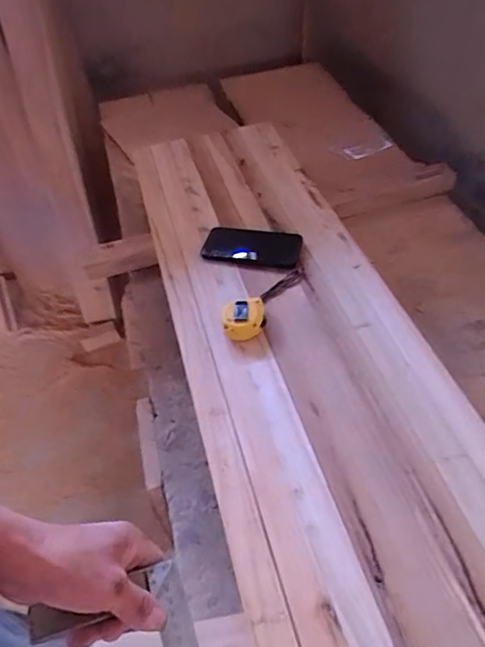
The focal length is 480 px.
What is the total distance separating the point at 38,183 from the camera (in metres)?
1.651

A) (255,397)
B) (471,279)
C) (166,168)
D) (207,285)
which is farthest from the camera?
(166,168)

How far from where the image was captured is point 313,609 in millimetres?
439

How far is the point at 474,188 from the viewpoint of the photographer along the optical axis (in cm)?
110.0

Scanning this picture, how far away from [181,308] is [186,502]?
0.280 m

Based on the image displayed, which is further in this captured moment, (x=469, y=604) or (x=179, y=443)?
(x=179, y=443)

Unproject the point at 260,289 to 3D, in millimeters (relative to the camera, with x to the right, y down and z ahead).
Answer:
(28, -53, 754)

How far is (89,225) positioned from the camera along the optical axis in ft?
5.590

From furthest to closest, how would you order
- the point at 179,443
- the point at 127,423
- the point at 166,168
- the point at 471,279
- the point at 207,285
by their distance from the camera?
the point at 127,423, the point at 166,168, the point at 471,279, the point at 207,285, the point at 179,443

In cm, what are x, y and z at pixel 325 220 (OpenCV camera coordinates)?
(15.0, -18.6, 86.5)

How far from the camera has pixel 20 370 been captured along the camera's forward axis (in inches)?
68.23

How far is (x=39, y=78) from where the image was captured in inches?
57.33

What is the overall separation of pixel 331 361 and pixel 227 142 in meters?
0.721

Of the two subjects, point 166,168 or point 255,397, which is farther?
point 166,168

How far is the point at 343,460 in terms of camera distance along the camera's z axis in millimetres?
538

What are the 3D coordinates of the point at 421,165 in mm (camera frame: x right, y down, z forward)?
(398, -351, 1062)

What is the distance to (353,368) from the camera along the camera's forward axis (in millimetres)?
614

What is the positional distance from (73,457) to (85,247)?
740 millimetres

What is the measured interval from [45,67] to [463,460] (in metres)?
1.545

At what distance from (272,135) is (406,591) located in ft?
3.179

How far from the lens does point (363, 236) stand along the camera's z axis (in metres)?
0.960

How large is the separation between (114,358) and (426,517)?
1388mm
